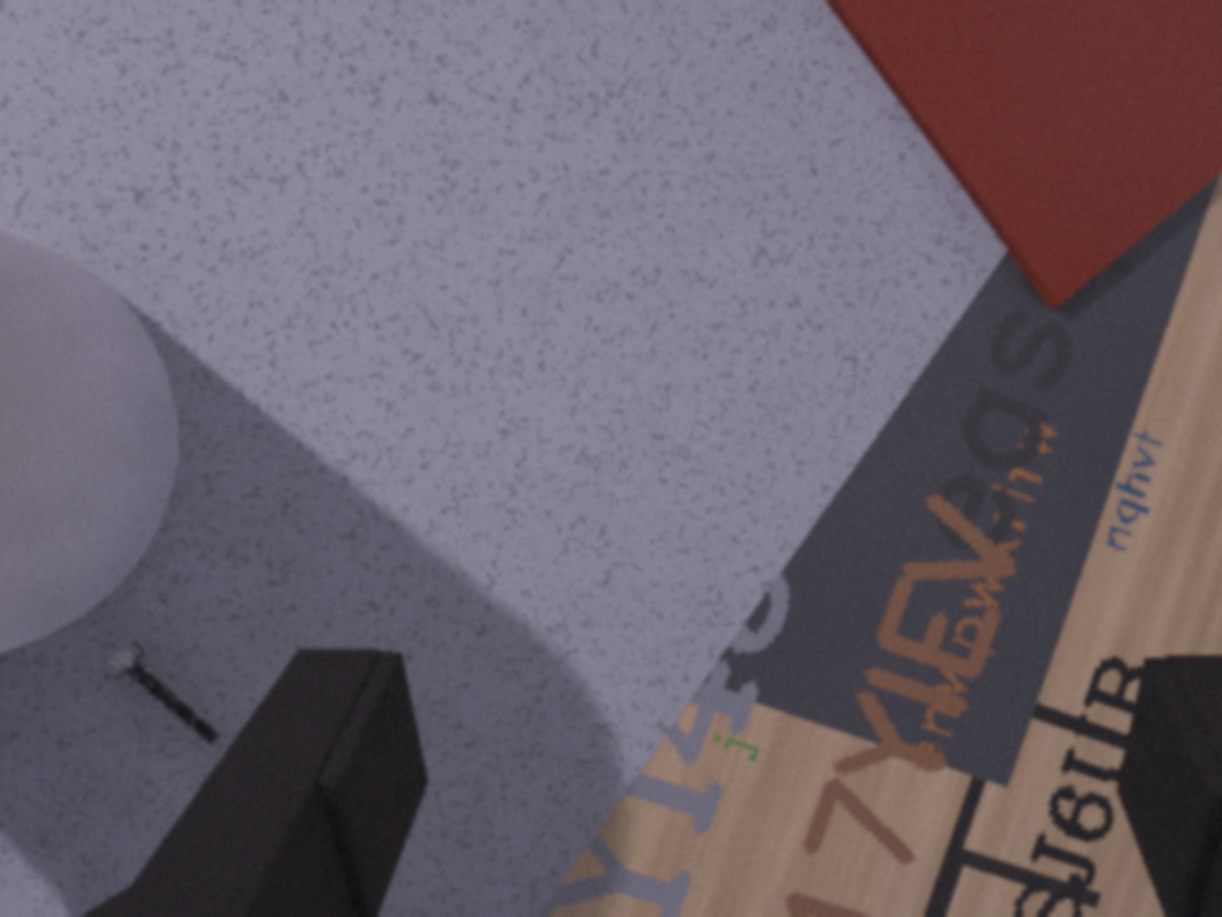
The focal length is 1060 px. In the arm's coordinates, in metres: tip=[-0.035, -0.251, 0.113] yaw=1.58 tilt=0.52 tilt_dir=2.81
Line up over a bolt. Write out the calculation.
Bolt: at (161, 694)
Going straight down, the gripper lands at: (679, 597)
Error right in the image ≈ -0.097 m
Error up in the image ≈ -0.014 m
Image right, in the arm's axes = (cos(yaw), sin(yaw)) = (cos(1.58), sin(1.58)) = (-0.009, 1.000)
Image up, in the arm's axes = (-sin(yaw), cos(yaw)) = (-1.000, -0.009)
Move = error right × image right + error up × image up = -0.097 × (-0.009, 1.000) + (-0.014) × (-1.000, -0.009) = (0.015, -0.097) m
Goal = tip + move = (-0.035, -0.251) + (0.015, -0.097) = (-0.020, -0.348) m
Distance to move = √(0.015² + (-0.097)²) = 0.098 m
Lined up already (within 0.02 m)? 0.098 ≥ 0.02, so no
